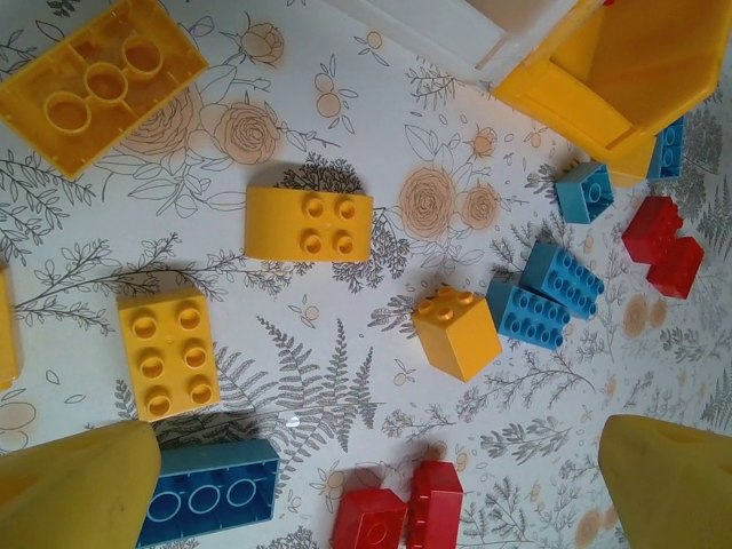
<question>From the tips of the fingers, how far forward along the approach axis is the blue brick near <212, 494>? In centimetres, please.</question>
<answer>6.3 centimetres forward.</answer>
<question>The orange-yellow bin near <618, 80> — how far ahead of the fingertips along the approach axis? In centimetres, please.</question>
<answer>Approx. 24.8 centimetres.</answer>
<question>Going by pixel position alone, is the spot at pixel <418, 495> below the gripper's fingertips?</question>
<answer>Yes.</answer>
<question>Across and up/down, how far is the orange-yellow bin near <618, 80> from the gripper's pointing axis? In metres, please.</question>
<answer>It's 0.160 metres to the right and 0.060 metres up in the gripper's frame.</answer>
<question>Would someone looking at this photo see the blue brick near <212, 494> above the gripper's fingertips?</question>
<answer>No.</answer>
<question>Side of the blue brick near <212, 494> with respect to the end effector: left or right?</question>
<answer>From what I can see, left.</answer>
